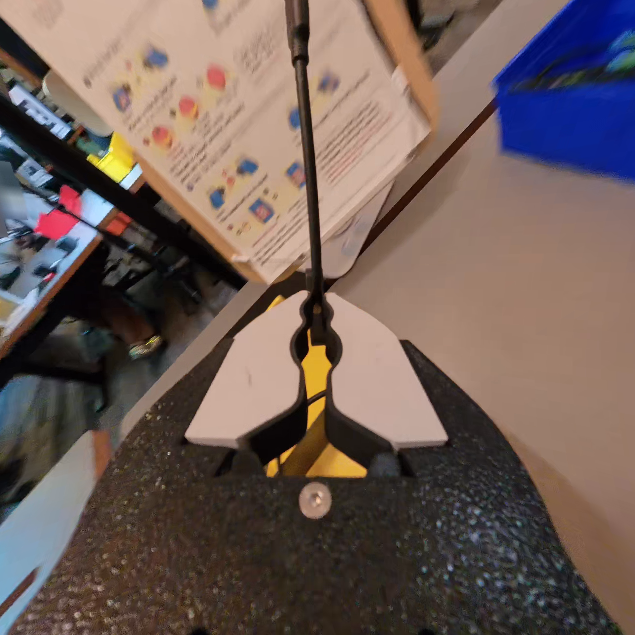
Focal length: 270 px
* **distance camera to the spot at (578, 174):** 34 cm
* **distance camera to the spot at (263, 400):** 7 cm
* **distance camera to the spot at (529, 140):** 35 cm
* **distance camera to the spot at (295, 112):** 31 cm
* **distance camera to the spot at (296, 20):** 10 cm
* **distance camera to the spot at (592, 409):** 25 cm
